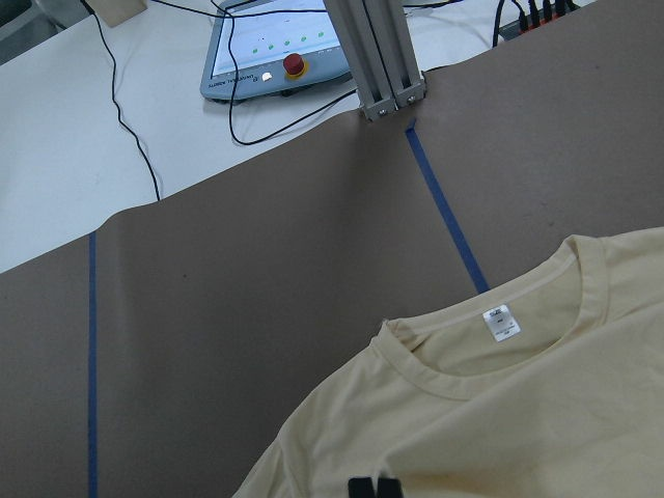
[request] Give the 3D distance separating the neck label seen at (501, 322) and the aluminium post seen at (378, 52).
[reply] ~26.5 centimetres
[request] Does the neck label have a width larger than 1 centimetre? Return a boolean.
[reply] True
